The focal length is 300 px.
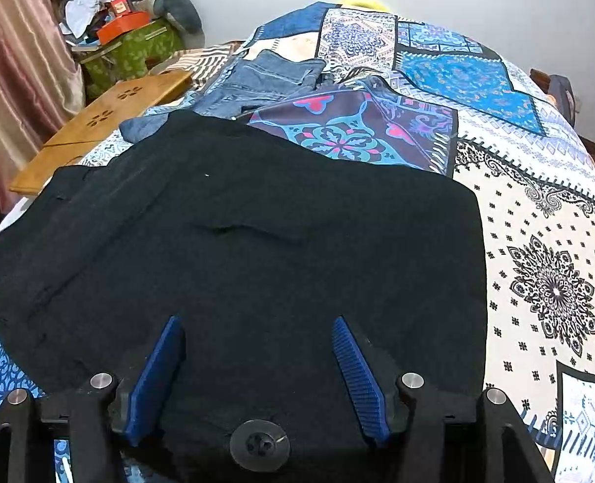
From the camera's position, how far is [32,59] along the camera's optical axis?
89.0cm

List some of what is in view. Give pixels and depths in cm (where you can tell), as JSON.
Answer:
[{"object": "patterned bedspread", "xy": [559, 265]}, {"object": "wooden lap tray", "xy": [106, 128], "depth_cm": 55.8}]

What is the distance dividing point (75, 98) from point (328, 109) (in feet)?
5.397

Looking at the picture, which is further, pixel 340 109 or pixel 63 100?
pixel 63 100

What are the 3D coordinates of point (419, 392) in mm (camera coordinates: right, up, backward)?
(34, -40, -71)

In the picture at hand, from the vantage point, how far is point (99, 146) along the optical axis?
37.3 cm

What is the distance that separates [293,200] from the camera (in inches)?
6.56

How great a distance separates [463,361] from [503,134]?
0.301 meters

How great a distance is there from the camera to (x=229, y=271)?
151 mm

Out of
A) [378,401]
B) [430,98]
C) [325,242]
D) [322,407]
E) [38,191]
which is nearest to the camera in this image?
[378,401]

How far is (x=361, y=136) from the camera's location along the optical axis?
275 mm

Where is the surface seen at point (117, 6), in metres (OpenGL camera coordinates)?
(-0.817, 1.173, -0.951)

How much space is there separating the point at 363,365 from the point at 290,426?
0.045 metres

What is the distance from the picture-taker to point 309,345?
0.124 meters

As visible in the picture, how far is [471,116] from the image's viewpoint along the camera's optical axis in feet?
0.981

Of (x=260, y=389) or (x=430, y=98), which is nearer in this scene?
(x=260, y=389)

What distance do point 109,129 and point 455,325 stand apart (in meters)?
0.711

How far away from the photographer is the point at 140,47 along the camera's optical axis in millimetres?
1126
